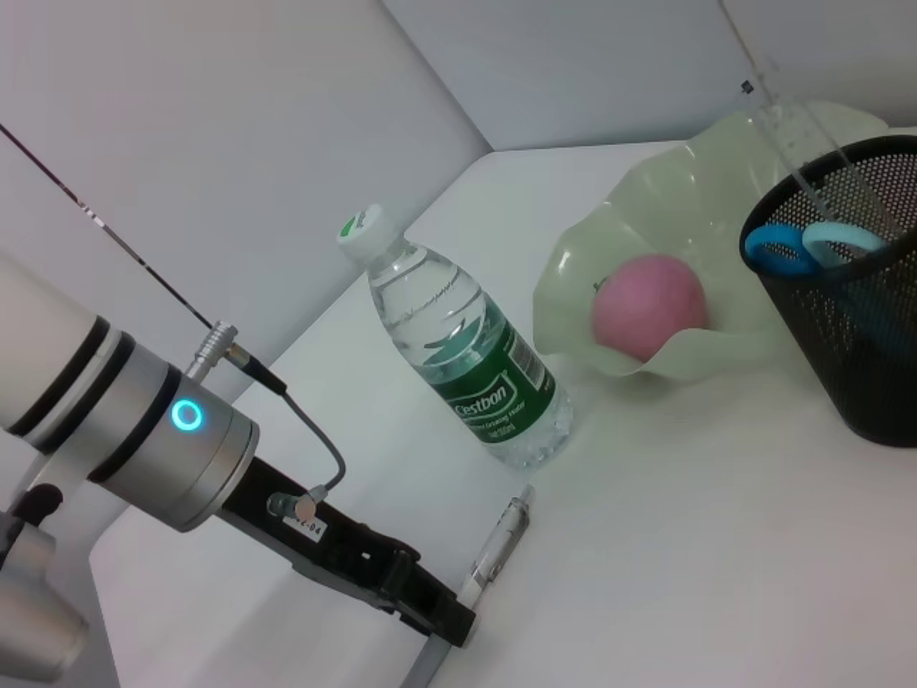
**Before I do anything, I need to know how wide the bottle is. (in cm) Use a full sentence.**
The breadth of the bottle is about 5.9 centimetres.

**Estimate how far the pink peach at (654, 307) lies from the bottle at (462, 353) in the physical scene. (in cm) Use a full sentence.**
The 3D distance between the bottle and the pink peach comes to 10.8 centimetres.

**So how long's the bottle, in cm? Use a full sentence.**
The physical length of the bottle comes to roughly 18.0 centimetres.

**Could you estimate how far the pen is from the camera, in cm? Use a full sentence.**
The distance from the camera to the pen is 47.5 centimetres.

